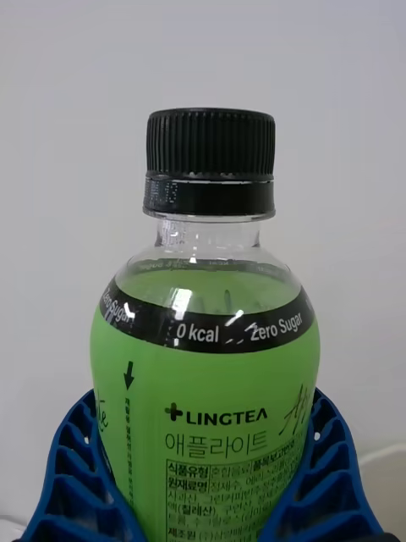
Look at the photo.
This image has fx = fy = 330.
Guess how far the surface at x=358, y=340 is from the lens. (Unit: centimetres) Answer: The surface at x=358, y=340 sits about 28.6 cm away.
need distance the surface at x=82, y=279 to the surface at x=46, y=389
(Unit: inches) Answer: Around 7.4 in, point to point.
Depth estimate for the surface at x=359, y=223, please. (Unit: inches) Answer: Approximately 10.6 in.
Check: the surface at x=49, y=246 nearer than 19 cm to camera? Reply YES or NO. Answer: NO
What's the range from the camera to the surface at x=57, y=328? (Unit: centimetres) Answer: About 41.8 cm.
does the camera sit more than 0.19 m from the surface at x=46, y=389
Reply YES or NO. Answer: YES
